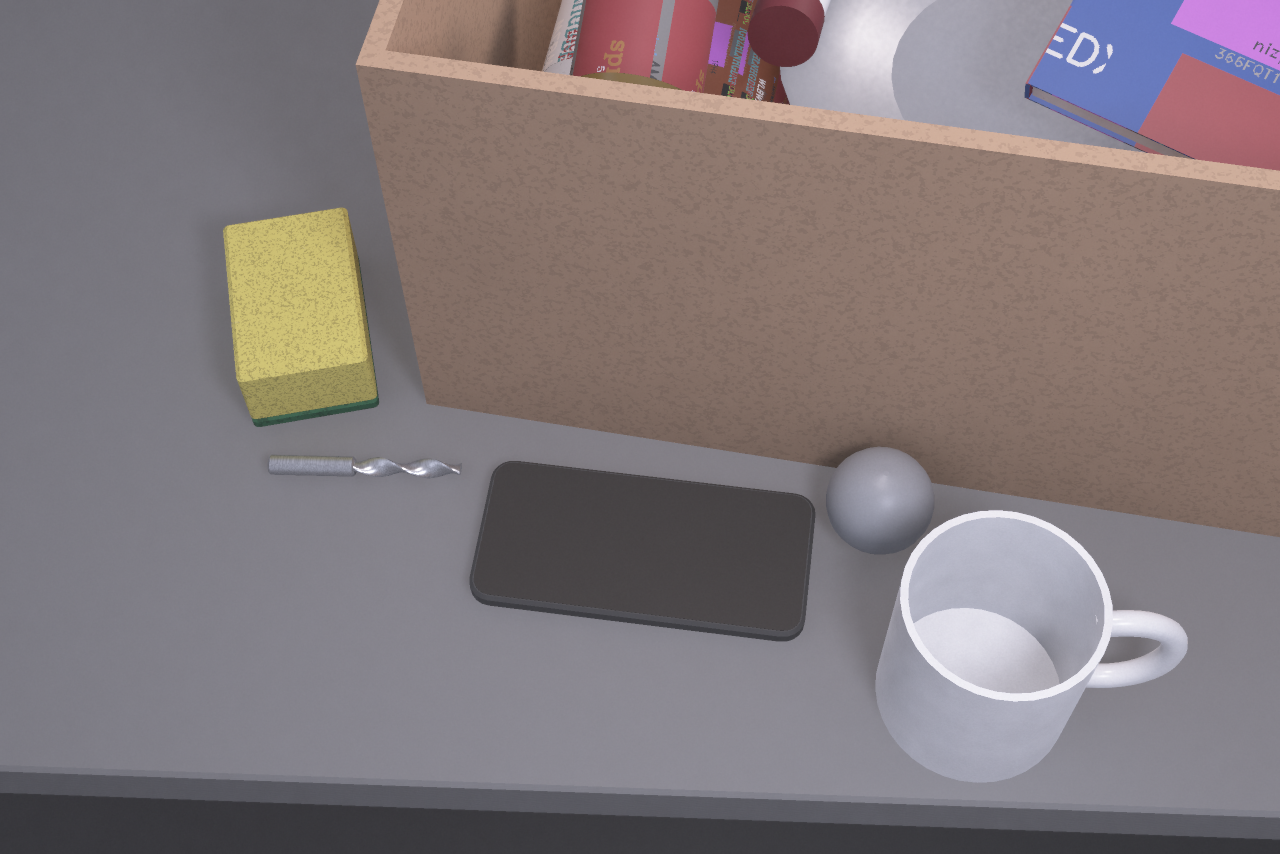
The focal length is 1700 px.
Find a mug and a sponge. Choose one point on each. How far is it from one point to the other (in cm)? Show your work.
Mug: pixel (1004, 637), depth ≈ 71.4 cm
Sponge: pixel (299, 317), depth ≈ 75.9 cm
Offset across the image ≈ 33.4 cm
Depth offset = 75.9 − 71.4 = 4.5 cm
Distance = √(offset across the image² + depth offset²) = √(33.4² + 4.5²) = 33.7 cm
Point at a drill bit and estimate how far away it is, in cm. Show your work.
Location: (353, 466)
Edges: (268, 464), (461, 469)
Size in pixels = √((461 − 268)² + (469 − 464)²) = 193 px
Real size ≈ 8.6 cm
Distance = focal length × real size / size in pixels = 1700 × 8.6 / 193 = 75.8 cm
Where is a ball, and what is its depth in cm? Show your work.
Location: (880, 500)
Edges: (842, 539), (917, 463)
Size in pixels = √((917 − 842)² + (539 − 463)²) = 107 px
Real size ≈ 4.5 cm
Distance = focal length × real size / size in pixels = 1700 × 4.5 / 107 = 71.5 cm
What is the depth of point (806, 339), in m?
0.68
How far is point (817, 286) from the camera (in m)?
0.65
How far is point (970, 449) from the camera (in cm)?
73.0
